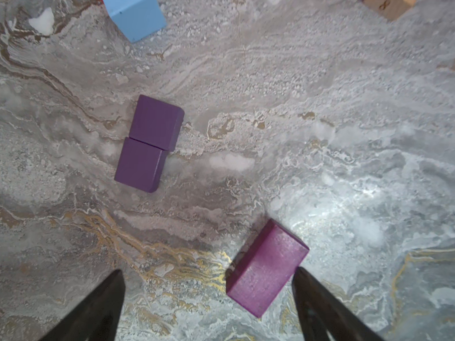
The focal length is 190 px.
[request] How should I move — left/right, up/down — so the gripper aims at the light-blue wooden cube? [millimeters] A rough figure will do.
[reply] left 46 mm / up 114 mm
[request] So if I just push forward from here, do I pass within 37 mm of the purple brick seen at (273, 258)?
[reply] no
[request] find the forward offset of the light-blue wooden cube from the fingertips along the gripper's axis
[millimeters] A rough figure will do.
[reply] 91 mm
